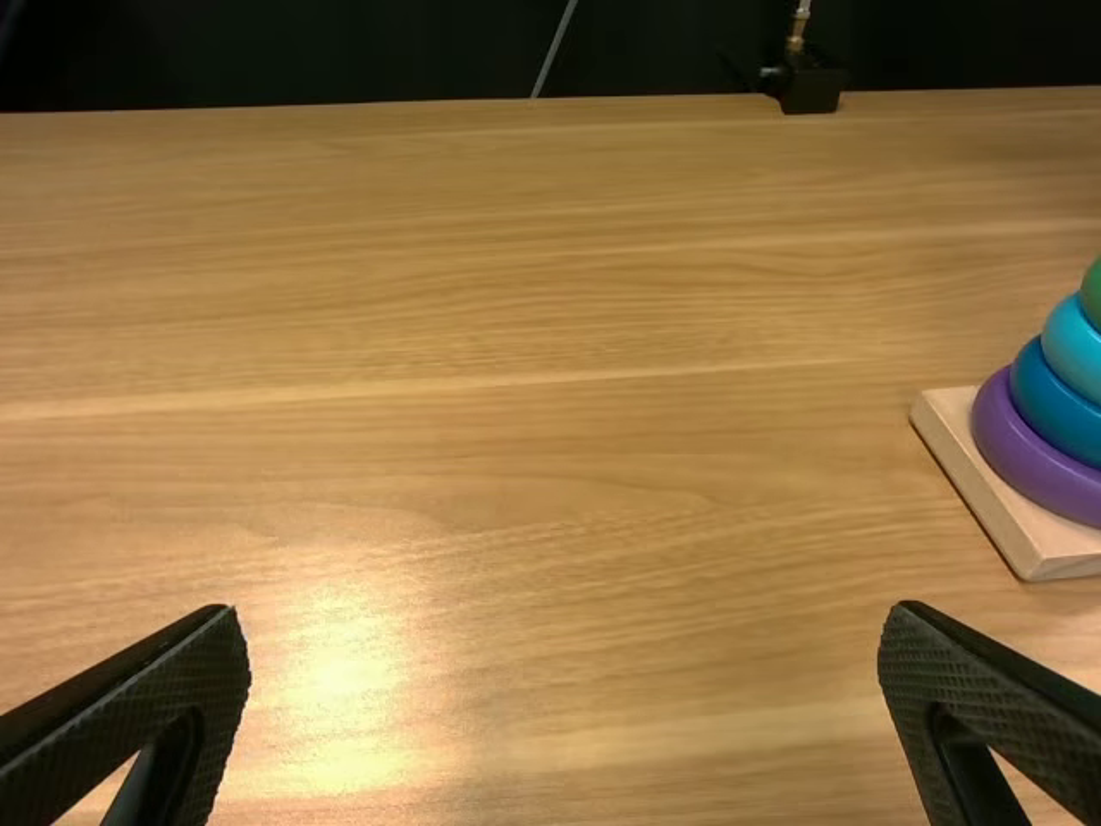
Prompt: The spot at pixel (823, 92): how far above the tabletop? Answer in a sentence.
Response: The spot at pixel (823, 92) is 17 mm above the tabletop.

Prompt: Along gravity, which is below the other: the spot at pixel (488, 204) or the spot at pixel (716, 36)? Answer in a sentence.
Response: The one that's lower is the spot at pixel (488, 204).

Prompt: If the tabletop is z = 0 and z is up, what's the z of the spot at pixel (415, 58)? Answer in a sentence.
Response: The spot at pixel (415, 58) is 25 mm above the tabletop.

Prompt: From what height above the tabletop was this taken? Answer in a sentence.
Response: The lens's height over the tabletop is 209 mm.

